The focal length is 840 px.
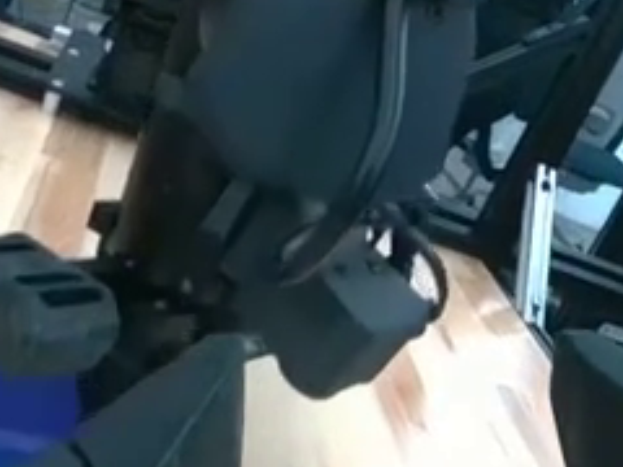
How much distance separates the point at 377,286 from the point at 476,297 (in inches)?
18.93

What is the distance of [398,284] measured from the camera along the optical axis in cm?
27.6

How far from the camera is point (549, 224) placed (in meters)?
0.771

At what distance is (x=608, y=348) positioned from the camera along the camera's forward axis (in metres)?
0.098

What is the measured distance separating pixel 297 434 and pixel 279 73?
0.285 meters

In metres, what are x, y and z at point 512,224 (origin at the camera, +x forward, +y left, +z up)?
(0.804, -0.194, 0.009)

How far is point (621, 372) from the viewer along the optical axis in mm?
90

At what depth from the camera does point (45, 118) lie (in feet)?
2.241

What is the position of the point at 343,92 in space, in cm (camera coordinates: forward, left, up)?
(18.9, -0.7, 3.2)

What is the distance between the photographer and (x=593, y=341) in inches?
3.95

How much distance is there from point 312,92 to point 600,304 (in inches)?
29.07

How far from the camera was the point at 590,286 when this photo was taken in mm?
846

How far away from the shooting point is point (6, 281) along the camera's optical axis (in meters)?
0.233

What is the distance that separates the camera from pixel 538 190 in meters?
0.780

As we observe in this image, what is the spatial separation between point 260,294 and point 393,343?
1.73 inches

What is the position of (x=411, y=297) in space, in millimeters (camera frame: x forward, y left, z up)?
(274, -33, -21)

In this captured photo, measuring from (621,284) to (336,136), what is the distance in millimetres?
765
